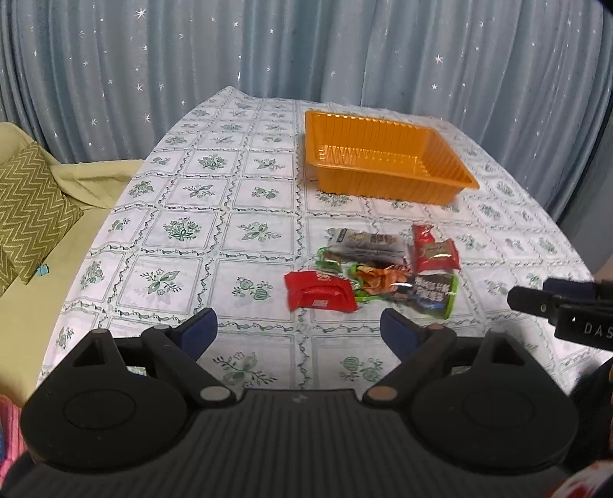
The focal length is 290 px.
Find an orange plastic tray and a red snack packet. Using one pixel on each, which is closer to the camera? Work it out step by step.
Orange plastic tray: pixel (358, 154), depth ≈ 52.8 cm
Red snack packet: pixel (309, 289), depth ≈ 26.6 cm
Depths: 26.6 < 52.8
Answer: red snack packet
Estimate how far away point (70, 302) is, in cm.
25.3
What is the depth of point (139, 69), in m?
0.692
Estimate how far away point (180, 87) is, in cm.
79.0
